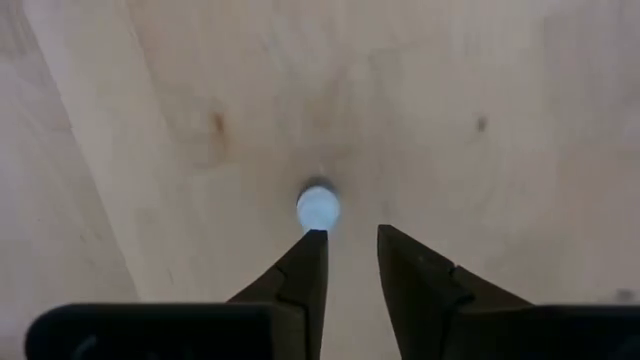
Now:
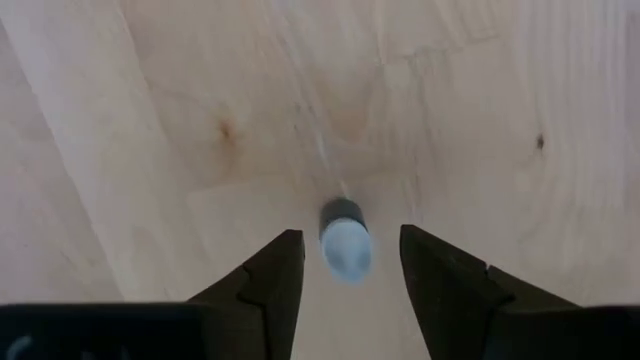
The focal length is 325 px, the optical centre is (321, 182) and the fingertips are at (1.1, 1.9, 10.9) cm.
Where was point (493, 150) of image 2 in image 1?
[442, 134]
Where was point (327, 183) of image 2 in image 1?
[305, 165]
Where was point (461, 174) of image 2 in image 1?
[417, 155]
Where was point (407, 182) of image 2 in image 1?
[372, 161]
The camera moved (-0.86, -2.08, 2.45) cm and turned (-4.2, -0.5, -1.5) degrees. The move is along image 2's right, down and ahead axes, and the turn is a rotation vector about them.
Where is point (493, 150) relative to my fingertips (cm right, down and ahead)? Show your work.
In image 1: (442, 134)
Lens distortion: small
Without the rotation = (442, 134) rotated by (4.2, 0.5, 1.5) degrees = (448, 112)
Disparity in x = 448 - 493 = -45 px
Pixels from centre = 448 - 321 = 127 px
Depth = (focal length · move right - pixels from centre · move ahead) / disparity = (325 · (-0.86) - 127 · 2.45) / (-45) = (-279.5 - 311.15) / (-45) = -590.65 / (-45) = 13.1 cm
Right of the camera = (x - centre x) · depth / focal length = (493 - 321) · 13.1 / 325 = 6.9 cm
Down from the camera = (y - centre y) · depth / focal length = (150 - 182) · 13.1 / 325 = -1.3 cm
From the fingertips = (right, down, depth) - fingertips = (6.9, -1.3, 13.1) - (1.1, 1.9, 10.9) = (5.8, -3.2, 2.2) cm
Would closing now pinch that exact spot? no
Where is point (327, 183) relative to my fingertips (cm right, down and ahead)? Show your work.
In image 1: (305, 165)
Lens distortion: small
Without the rotation = (305, 165) rotated by (4.2, 0.5, 1.5) degrees = (309, 141)
Disparity in y = 141 - 183 = -42 px
Pixels from centre = 141 - 182 = -41 px
Depth = (focal length · move down - pixels from centre · move ahead) / disparity = (325 · (-2.08) - (-41) · 2.45) / (-42) = (-676 - (-100.45)) / (-42) = -575.55 / (-42) = 13.7 cm
Right of the camera = (x - centre x) · depth / focal length = (327 - 321) · 13.7 / 325 = 0.3 cm
Down from the camera = (y - centre y) · depth / focal length = (183 - 182) · 13.7 / 325 = 0.0 cm
From the fingertips = (right, down, depth) - fingertips = (0.3, 0.0, 13.7) - (1.1, 1.9, 10.9) = (-0.8, -1.9, 2.8) cm
Would closing now pinch that exact spot? no
